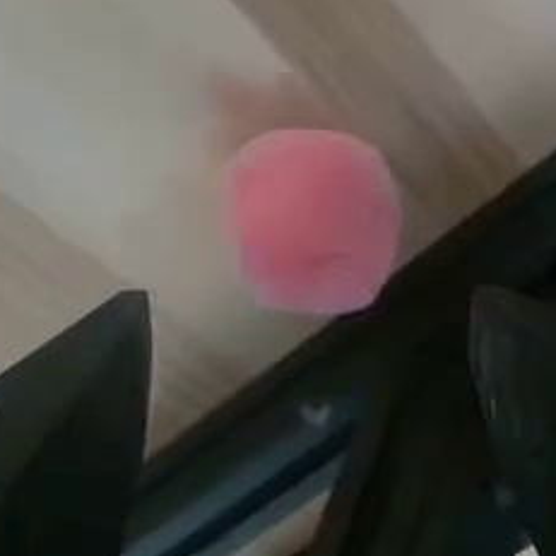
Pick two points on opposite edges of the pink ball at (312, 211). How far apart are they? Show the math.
Actual span ≈ 3.2 cm
Opposite edges: (312, 128), (312, 316)
Apparent span = 316 − 128 = 188 px
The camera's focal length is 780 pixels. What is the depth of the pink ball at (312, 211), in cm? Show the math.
Distance from the camera = focal length × actual span ÷ apparent span = 780 × 3.2 ÷ 188 = 13.3 cm
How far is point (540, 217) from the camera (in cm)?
13.4
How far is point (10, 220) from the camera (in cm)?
14.6
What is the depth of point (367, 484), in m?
0.115
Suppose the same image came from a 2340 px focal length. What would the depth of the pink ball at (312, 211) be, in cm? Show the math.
Distance from the camera = focal length × actual span ÷ apparent span = 2340 × 3.2 ÷ 188 = 39.8 cm
